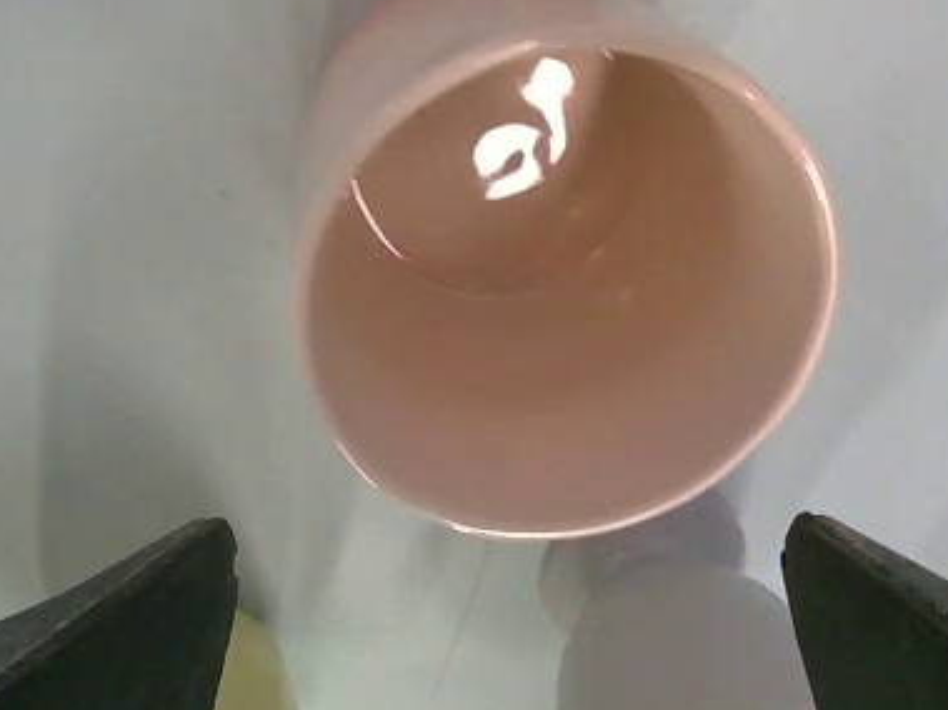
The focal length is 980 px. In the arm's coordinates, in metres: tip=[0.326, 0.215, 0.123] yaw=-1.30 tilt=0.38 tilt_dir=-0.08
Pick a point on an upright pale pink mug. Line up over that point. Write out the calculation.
Upright pale pink mug: pixel (566, 283)
Where the gripper would land: (474, 368)
Offset right in the image ≈ 0.026 m
Offset up in the image ≈ 0.000 m
Image right, in the arm's axes = (cos(yaw), sin(yaw)) = (cos(-1.30), sin(-1.30)) = (0.267, -0.964)
Image up, in the arm's axes = (-sin(yaw), cos(yaw)) = (0.964, 0.267)
Move = offset right · image right + offset up · image up = 0.026 · (0.267, -0.964) + 0.000 · (0.964, 0.267) = (0.007, -0.025) m
Target = tip + move = (0.326, 0.215) + (0.007, -0.025) = (0.333, 0.190) m
Distance to move = √(0.007² + (-0.025)²) = 0.026 m
Lined up to begin with (within 0.02 m)? 0.026 ≥ 0.02, so no
